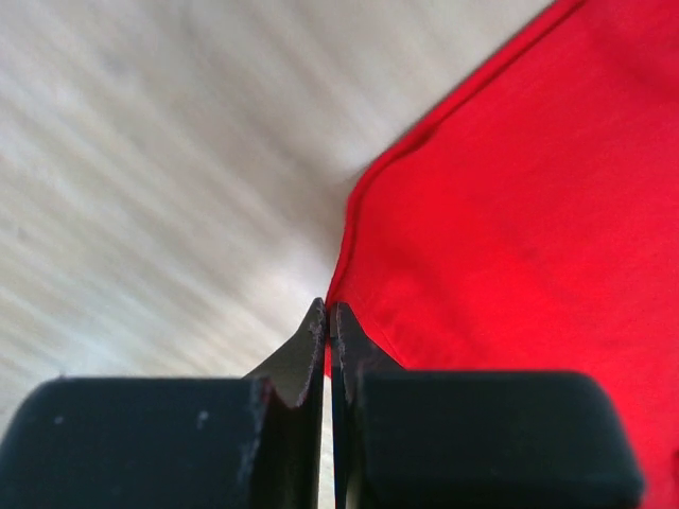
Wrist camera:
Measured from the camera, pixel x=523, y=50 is 17 centimetres away.
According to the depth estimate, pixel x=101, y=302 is 20 centimetres from the camera.
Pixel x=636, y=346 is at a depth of 26 centimetres.
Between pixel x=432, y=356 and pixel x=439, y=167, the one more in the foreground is pixel x=439, y=167.
